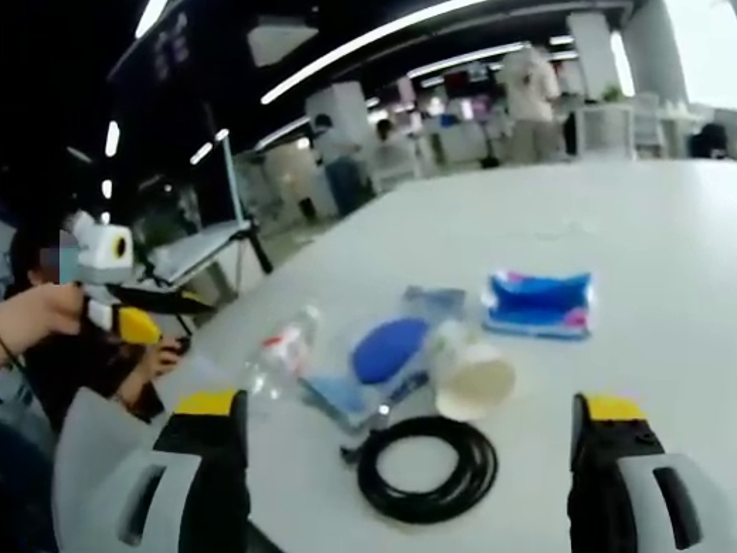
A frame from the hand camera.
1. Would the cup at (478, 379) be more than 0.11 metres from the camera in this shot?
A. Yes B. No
A
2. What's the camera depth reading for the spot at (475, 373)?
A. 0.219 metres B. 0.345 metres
A
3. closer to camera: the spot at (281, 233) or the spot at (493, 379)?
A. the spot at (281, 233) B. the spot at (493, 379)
B
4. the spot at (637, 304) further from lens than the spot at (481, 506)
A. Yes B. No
A
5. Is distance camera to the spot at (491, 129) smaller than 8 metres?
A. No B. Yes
B
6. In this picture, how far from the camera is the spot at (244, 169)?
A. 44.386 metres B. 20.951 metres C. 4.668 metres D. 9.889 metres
C
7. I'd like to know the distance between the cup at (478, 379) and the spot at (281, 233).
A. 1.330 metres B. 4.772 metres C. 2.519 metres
B
